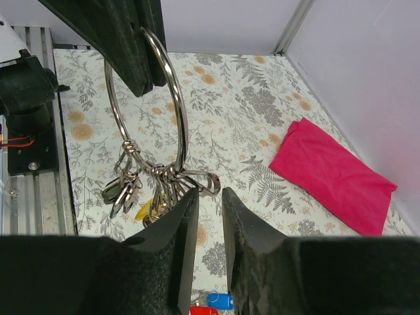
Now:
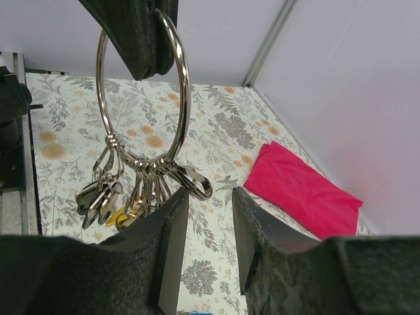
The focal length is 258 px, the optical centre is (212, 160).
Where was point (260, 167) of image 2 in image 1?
[287, 147]
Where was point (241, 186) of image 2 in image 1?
[267, 167]
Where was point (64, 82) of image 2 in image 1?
[90, 57]
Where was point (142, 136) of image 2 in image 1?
[167, 114]
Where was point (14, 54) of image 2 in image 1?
[42, 28]
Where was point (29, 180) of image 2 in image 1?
[61, 162]
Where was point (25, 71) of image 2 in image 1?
[52, 47]
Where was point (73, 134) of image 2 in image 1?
[100, 113]
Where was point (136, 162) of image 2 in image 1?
moved
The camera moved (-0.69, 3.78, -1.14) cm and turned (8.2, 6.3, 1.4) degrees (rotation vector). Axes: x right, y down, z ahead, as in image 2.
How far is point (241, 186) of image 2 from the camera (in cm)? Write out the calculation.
Match in image 1: (267, 167)
Lens distortion: small
Without the rotation = (267, 167) rotated by (-8.2, -6.3, -1.4) degrees = (239, 203)
Shift in y = 203 − 186 = 17 px
Pixels from centre = 203 − 160 = 43 px
Depth = (focal length × move down − pixels from centre × move ahead) / shift = (258 × 3.78 − 43 × (-1.14)) / 17 = (975.24 − (-49.02)) / 17 = 1024.26 / 17 = 60.3 cm
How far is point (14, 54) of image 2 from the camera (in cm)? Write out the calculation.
Match in image 1: (42, 28)
Lens distortion: small
Without the rotation = (42, 28) rotated by (-8.2, -6.3, -1.4) degrees = (8, 68)
Shift in y = 68 − 54 = 14 px
Pixels from centre = 68 − 160 = -92 px
Depth = (focal length × move down − pixels from centre × move ahead) / shift = (258 × 3.78 − (-92) × (-1.14)) / 14 = (975.24 − 104.88) / 14 = 870.36 / 14 = 62.2 cm
